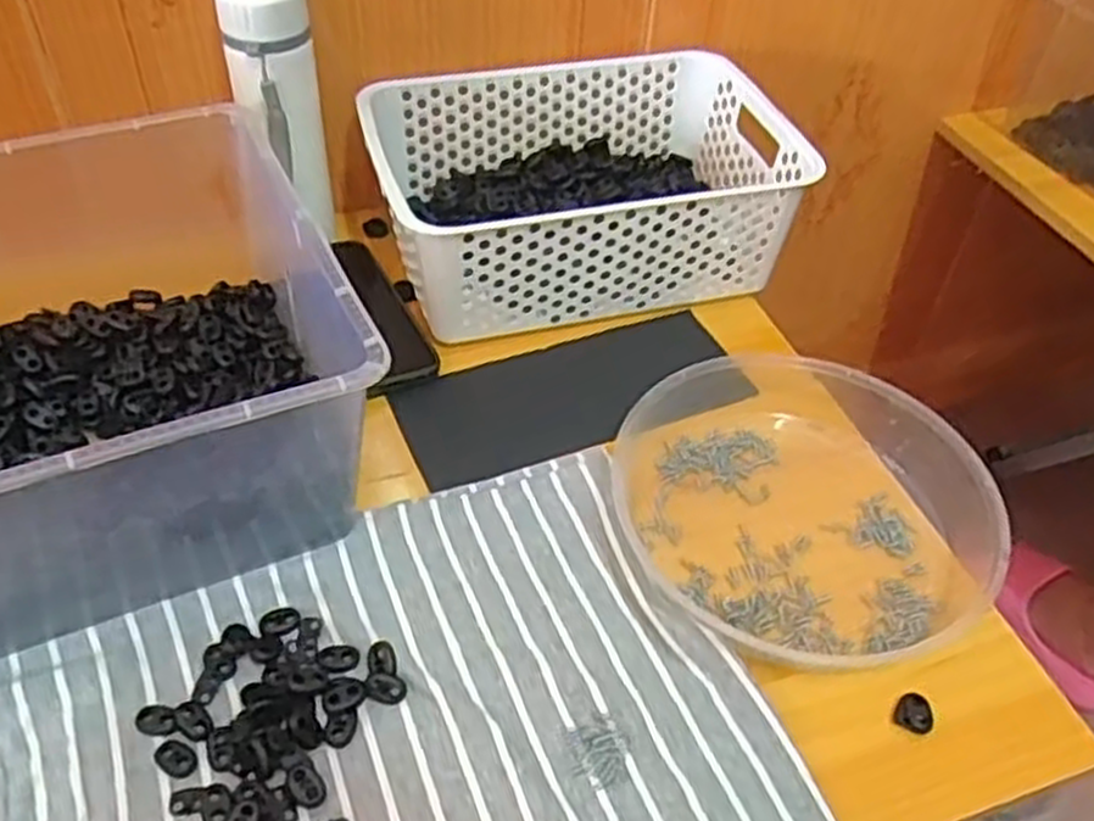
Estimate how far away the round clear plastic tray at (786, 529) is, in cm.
58.4
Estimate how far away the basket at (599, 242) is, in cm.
73.4
